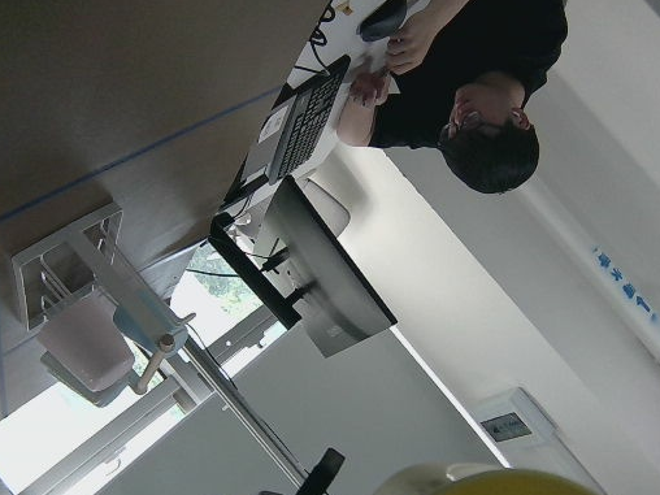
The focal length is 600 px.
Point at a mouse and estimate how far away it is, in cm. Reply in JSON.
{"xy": [382, 22], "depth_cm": 109.1}
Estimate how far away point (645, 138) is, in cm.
238.1
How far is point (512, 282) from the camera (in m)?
2.364
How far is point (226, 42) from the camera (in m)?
0.576
